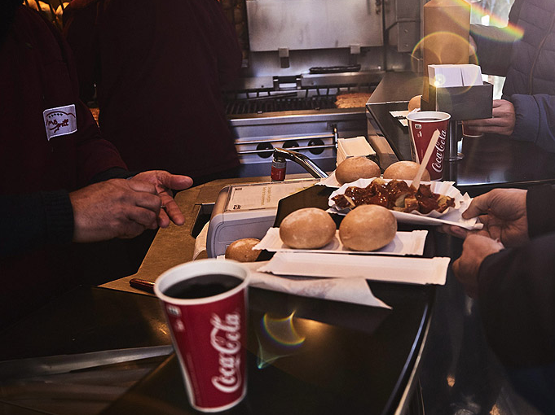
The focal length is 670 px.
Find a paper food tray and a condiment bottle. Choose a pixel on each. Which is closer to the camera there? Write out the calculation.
Paper food tray: at (360, 266), depth ≈ 71.9 cm
Condiment bottle: at (445, 32), depth ≈ 119.6 cm
Compare the depths: 71.9 < 119.6
Closer: paper food tray
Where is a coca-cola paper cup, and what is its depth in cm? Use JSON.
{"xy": [208, 329], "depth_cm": 51.9}
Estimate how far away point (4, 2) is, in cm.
93.8
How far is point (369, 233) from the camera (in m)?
0.736
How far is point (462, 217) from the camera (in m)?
0.817
